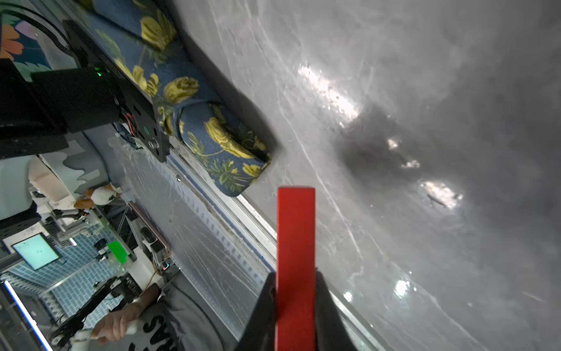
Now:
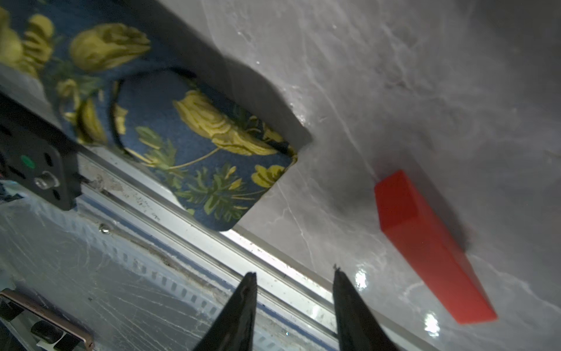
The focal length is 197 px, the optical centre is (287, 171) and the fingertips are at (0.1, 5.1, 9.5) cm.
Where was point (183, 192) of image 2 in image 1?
[208, 169]
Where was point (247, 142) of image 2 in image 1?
[236, 149]
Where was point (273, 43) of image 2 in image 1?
[262, 90]
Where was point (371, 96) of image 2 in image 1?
[315, 132]
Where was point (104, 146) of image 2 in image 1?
[175, 137]
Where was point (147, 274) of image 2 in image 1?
[199, 213]
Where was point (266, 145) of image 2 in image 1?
[248, 152]
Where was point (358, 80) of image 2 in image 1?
[308, 121]
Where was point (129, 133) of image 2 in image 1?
[184, 134]
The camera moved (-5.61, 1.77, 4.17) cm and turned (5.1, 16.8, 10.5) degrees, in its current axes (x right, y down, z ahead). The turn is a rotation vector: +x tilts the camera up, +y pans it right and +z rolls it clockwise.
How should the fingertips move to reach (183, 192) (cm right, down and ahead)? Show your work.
Match in image 1: (208, 169)
Lens distortion: small
With the camera's turn undone = (208, 169) rotated by (-5.1, -16.8, -10.5) degrees = (132, 211)
Disparity in x = 132 - 183 = -51 px
Pixels from centre = 132 - 287 = -155 px
Depth = (focal length · move right - pixels from centre · move ahead) / disparity = (197 · (-5.61) - (-155) · 4.17) / (-51) = (-1105.17 - (-646.35)) / (-51) = -458.82 / (-51) = 9.0 cm
Right of the camera = (x - centre x) · depth / focal length = (183 - 287) · 9.0 / 197 = -4.8 cm
Down from the camera = (y - centre y) · depth / focal length = (192 - 171) · 9.0 / 197 = 1.0 cm
Offset = (right, down, depth) - fingertips = (-4.8, 1.0, 9.0) - (0.1, 5.1, 9.5) = (-4.9, -4.1, -0.5) cm
Would the fingertips close on that exact spot? no
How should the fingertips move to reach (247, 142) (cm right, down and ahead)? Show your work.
Match in image 1: (236, 149)
Lens distortion: small
With the camera's turn undone = (236, 149) rotated by (-5.1, -16.8, -10.5) degrees = (166, 182)
Disparity in x = 166 - 247 = -81 px
Pixels from centre = 166 - 287 = -121 px
Depth = (focal length · move right - pixels from centre · move ahead) / disparity = (197 · (-5.61) - (-121) · 4.17) / (-81) = (-1105.17 - (-504.57)) / (-81) = -600.6 / (-81) = 7.4 cm
Right of the camera = (x - centre x) · depth / focal length = (247 - 287) · 7.4 / 197 = -1.5 cm
Down from the camera = (y - centre y) · depth / focal length = (142 - 171) · 7.4 / 197 = -1.1 cm
Offset = (right, down, depth) - fingertips = (-1.5, -1.1, 7.4) - (0.1, 5.1, 9.5) = (-1.6, -6.2, -2.1) cm
Would the fingertips close on that exact spot? no
